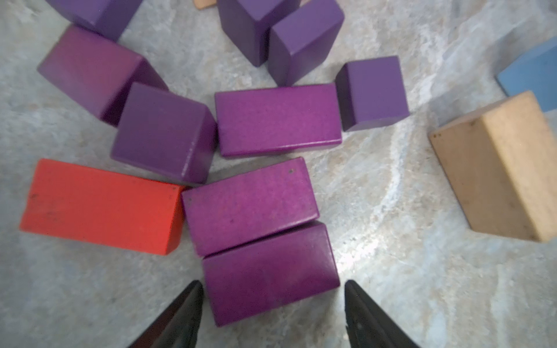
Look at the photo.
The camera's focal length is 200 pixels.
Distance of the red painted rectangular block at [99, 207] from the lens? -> around 3.3 inches
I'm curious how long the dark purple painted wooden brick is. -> around 2.3 inches
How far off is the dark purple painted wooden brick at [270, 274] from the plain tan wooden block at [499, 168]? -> around 4.5 inches
